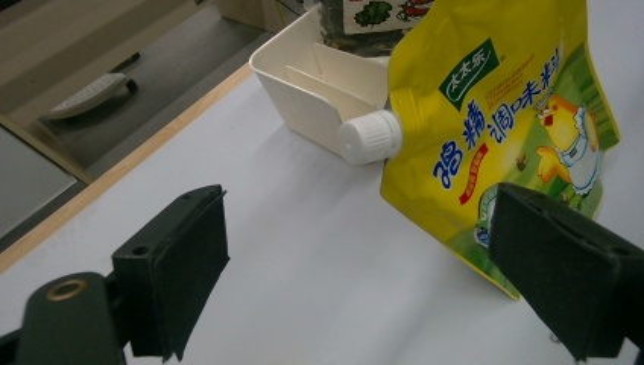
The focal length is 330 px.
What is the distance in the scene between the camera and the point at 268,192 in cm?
34.0

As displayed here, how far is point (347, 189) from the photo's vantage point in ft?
1.053

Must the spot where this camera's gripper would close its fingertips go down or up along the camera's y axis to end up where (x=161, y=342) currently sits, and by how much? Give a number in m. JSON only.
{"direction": "down", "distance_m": 0.026}

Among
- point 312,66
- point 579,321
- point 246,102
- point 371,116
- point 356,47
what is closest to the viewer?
point 579,321

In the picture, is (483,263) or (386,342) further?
(386,342)

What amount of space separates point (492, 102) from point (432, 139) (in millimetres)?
51

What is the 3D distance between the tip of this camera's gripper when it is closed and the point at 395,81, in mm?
60

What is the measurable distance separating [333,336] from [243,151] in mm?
228

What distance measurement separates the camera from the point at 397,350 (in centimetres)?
23.1

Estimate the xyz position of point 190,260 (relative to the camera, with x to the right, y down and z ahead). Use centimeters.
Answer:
(-3.0, 1.8, 7.6)

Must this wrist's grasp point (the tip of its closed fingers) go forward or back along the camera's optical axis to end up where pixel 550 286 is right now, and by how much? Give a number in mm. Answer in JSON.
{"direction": "back", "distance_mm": 39}

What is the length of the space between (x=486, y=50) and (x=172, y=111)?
1561 mm

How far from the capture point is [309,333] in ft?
0.822

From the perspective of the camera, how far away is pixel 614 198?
0.260 m

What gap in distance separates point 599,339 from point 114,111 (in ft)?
6.270

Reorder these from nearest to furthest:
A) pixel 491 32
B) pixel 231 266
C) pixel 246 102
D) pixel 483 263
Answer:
pixel 491 32 < pixel 483 263 < pixel 231 266 < pixel 246 102

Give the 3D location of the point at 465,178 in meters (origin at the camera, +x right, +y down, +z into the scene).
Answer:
(0.078, -0.002, 0.178)

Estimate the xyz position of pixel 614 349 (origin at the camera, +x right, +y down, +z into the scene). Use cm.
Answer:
(5.7, 3.3, 6.4)

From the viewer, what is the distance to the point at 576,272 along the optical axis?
65 mm

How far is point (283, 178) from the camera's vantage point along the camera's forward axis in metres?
0.346

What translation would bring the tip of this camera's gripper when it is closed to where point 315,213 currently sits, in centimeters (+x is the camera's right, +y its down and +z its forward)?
(-1.6, 2.4, 20.0)

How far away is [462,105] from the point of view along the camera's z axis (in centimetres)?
16.6

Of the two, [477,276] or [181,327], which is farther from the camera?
[477,276]

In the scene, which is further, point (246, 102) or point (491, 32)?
point (246, 102)

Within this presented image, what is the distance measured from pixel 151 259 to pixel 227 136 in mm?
361

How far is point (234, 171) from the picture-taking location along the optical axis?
368 millimetres

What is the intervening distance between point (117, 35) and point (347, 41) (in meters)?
1.187
